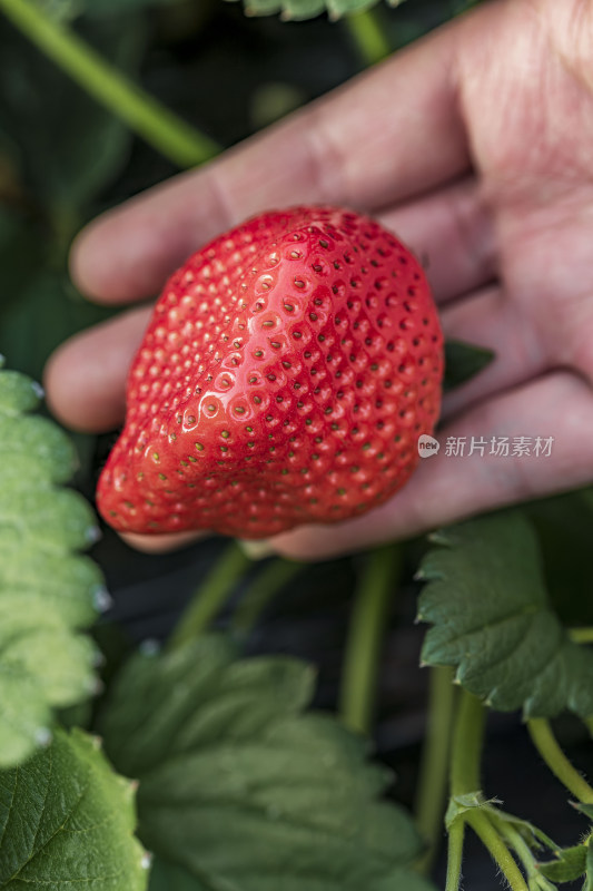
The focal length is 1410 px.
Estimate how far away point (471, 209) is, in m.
0.260
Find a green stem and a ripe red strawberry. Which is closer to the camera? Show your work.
Green stem: at (435, 764), depth ~ 27.4 cm
Ripe red strawberry: at (278, 381), depth ~ 20.9 cm
Compare the depths: 20.9 < 27.4
Closer to the camera: ripe red strawberry
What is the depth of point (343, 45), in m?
0.315
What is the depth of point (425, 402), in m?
0.224
